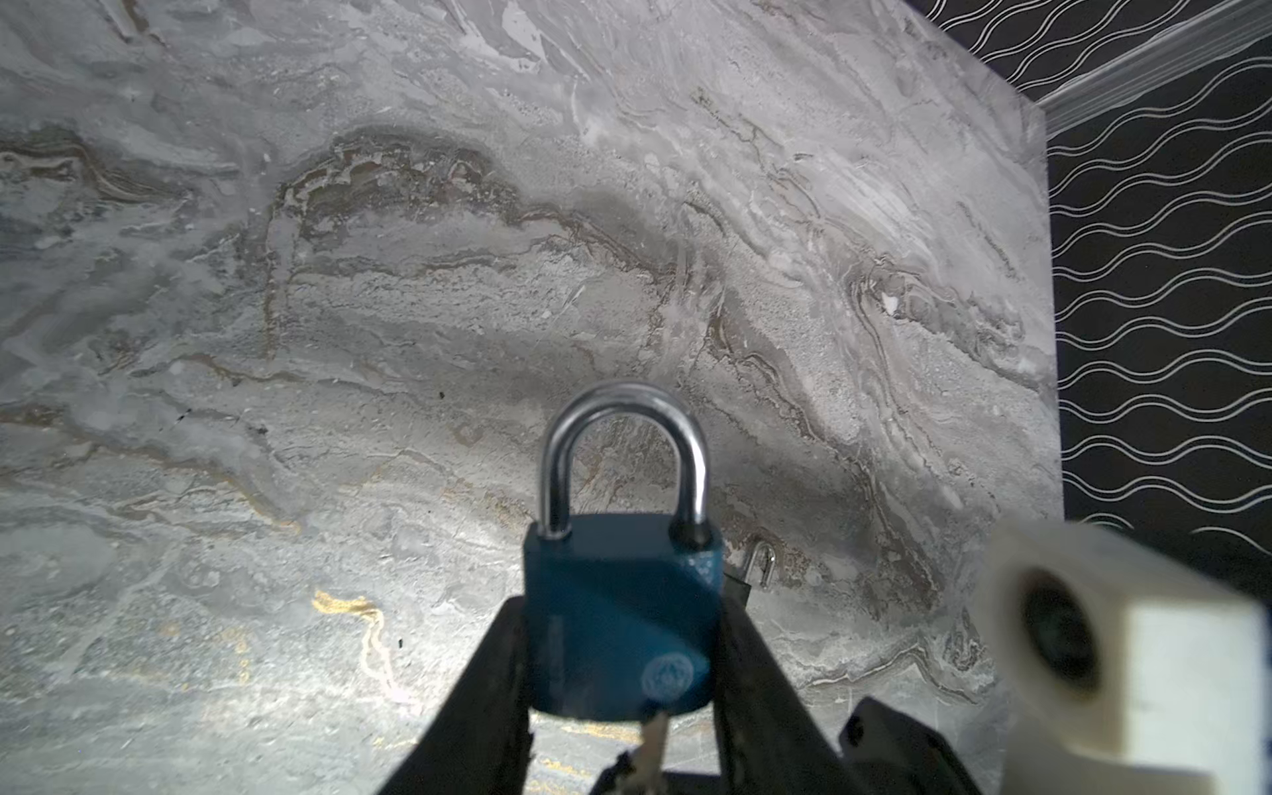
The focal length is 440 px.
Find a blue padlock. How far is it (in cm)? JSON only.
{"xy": [625, 575], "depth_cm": 7.9}
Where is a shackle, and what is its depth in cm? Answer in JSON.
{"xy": [611, 399], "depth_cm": 8.0}
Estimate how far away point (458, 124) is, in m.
0.255
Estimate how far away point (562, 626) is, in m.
0.079
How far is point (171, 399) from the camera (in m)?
0.191
